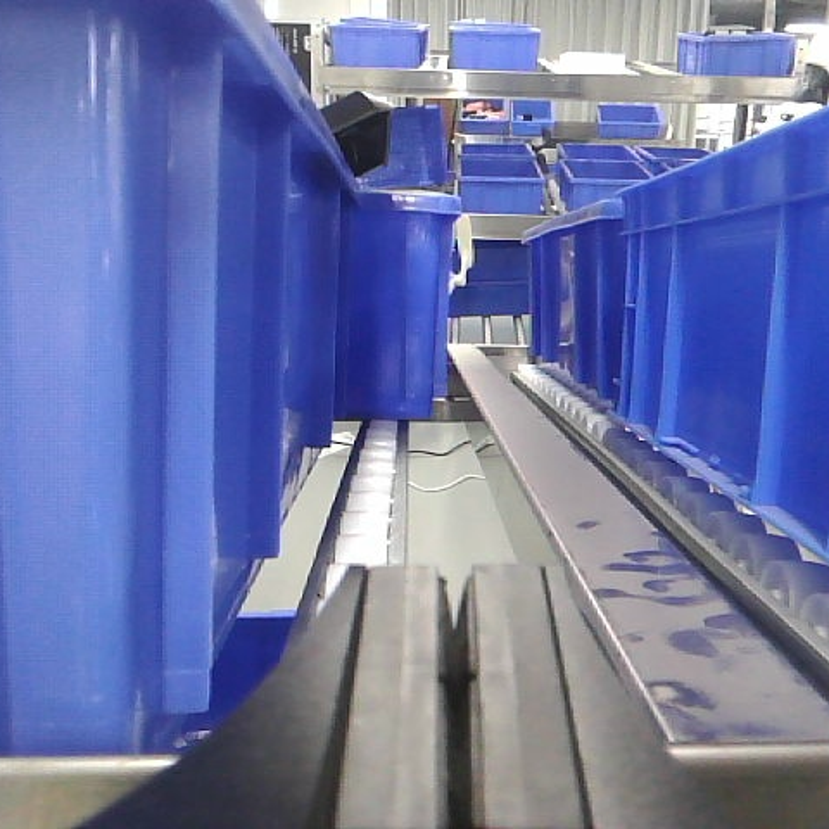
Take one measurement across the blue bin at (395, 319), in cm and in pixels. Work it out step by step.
Actual size ≈ 17.5 cm
Opposite edges: (391, 418), (402, 194)
Size in pixels = sqrt((402 - 391)^2 + (418 - 194)^2) = 224 px
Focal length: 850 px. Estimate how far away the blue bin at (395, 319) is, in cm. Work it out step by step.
Distance = focal length * actual size / size in pixels = 850 * 17.5 / 224 = 66.4 cm
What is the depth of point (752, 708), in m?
0.23
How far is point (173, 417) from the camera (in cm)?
20.1
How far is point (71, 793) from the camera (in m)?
0.18
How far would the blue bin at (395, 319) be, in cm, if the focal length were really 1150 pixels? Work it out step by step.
Distance = focal length * actual size / size in pixels = 1150 * 17.5 / 224 = 89.8 cm
